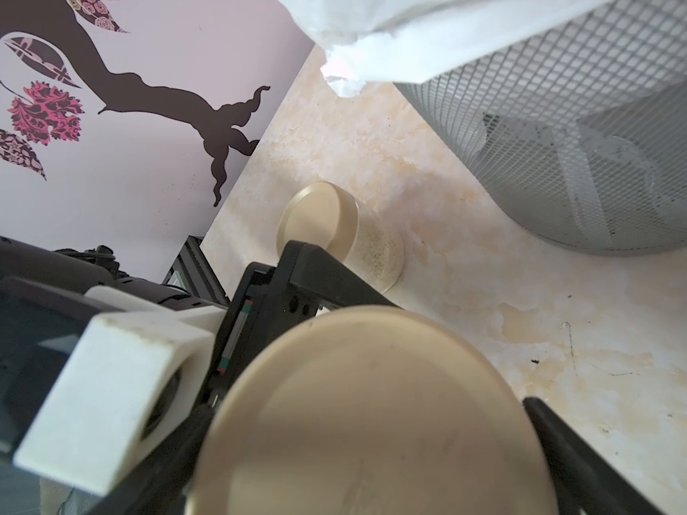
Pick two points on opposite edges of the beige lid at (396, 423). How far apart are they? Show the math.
Real size: about 8.0 cm
Edges: (211, 423), (530, 423)
Apparent size = 530 - 211 = 319 px
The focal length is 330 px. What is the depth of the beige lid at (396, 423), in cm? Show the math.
Distance from the camera = focal length * real size / apparent size = 330 * 8.0 / 319 = 8.3 cm
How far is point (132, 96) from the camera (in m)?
0.552
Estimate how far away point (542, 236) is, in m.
0.269
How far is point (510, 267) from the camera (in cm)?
29.4
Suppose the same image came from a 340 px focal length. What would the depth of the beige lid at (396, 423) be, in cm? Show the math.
Distance from the camera = focal length * real size / apparent size = 340 * 8.0 / 319 = 8.5 cm
